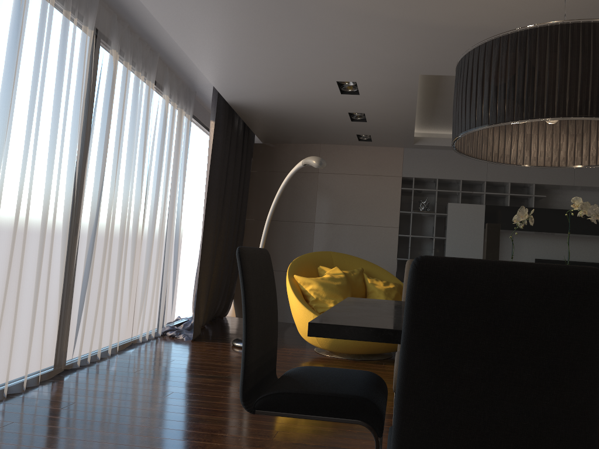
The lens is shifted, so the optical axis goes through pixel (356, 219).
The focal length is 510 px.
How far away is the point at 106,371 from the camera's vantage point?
3.76 meters

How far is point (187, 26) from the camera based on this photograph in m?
3.64

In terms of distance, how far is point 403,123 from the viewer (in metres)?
5.80

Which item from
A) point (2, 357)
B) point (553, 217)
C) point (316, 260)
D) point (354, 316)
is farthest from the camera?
point (553, 217)

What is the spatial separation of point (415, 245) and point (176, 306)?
327cm

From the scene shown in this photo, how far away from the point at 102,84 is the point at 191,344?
2.53 m

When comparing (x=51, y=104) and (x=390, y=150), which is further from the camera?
(x=390, y=150)

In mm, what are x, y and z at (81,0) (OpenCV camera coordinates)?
(-1852, -1480, 3475)

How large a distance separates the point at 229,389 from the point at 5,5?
2.63 metres

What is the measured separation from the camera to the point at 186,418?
285 cm

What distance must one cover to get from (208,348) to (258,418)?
2104 millimetres

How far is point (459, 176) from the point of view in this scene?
22.8 feet

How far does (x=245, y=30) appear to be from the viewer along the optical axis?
12.0 feet

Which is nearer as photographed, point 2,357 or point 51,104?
point 2,357

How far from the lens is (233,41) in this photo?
385cm

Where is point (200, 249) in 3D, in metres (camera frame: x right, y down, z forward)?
(-1.59, 0.31, 5.28)

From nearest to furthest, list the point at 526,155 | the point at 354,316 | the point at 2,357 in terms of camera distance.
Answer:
1. the point at 354,316
2. the point at 526,155
3. the point at 2,357

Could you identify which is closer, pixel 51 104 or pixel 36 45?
pixel 36 45

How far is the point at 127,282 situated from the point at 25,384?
4.72 ft

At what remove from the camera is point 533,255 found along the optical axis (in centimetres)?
715

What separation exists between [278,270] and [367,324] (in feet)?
20.0

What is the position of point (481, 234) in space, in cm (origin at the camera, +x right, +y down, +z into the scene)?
(168, 20, 687)

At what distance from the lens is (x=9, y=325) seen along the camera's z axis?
296 centimetres
